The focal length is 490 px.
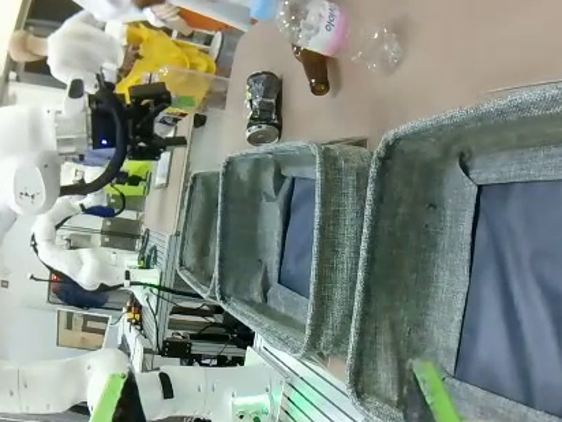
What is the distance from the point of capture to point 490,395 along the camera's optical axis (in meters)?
0.34

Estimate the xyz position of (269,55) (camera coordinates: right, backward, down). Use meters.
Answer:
(-0.021, -0.946, -0.307)

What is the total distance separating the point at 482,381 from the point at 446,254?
0.11 m

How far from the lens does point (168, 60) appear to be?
2468mm

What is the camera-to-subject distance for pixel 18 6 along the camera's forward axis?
422.9cm

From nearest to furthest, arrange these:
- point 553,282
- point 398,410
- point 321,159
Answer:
1. point 553,282
2. point 398,410
3. point 321,159

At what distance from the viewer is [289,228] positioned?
28.47 inches

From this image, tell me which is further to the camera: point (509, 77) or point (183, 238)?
point (183, 238)

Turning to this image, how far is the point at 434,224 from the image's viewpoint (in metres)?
0.42

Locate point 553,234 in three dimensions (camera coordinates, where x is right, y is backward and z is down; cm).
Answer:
(19.1, -31.3, 1.3)

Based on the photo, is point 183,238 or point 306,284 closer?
point 306,284

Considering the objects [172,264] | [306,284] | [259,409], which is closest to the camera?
[306,284]

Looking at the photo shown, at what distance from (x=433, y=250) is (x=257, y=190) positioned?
37.2cm

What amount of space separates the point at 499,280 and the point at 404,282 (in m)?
0.09

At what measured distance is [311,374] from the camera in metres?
0.90

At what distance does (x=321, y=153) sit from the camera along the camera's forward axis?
18.29 inches

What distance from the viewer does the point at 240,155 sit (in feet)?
2.23

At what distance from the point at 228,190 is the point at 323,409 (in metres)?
0.42

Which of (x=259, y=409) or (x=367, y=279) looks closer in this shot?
(x=367, y=279)

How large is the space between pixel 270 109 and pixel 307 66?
179mm

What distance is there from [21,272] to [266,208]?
549.6cm

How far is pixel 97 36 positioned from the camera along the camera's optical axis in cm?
228.7

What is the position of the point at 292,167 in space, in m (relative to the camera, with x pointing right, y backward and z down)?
(0.016, -0.691, -0.061)
